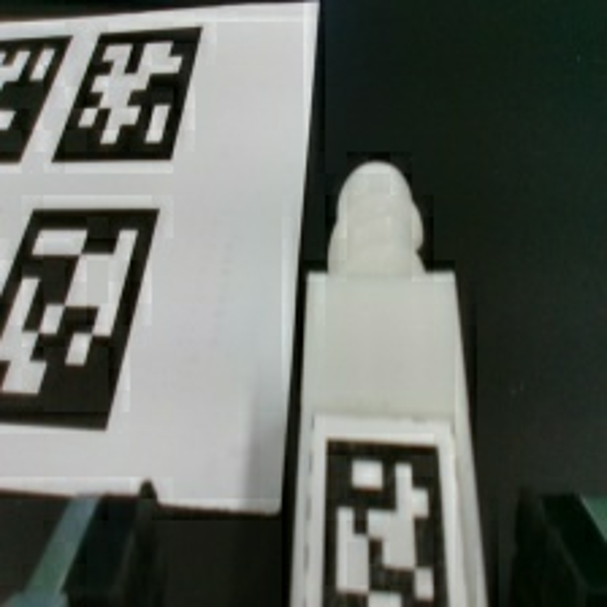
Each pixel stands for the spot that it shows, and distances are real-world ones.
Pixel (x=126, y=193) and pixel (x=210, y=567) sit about 8.6 cm from each other.
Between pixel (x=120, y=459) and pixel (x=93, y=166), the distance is 7.5 cm.
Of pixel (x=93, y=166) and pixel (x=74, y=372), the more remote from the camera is pixel (x=93, y=166).
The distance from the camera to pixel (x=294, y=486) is 10.6 cm.
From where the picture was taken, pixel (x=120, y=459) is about 11.4 cm away.
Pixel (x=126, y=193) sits 15.2 cm from the camera.
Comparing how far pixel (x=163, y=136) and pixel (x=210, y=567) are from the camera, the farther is pixel (x=163, y=136).
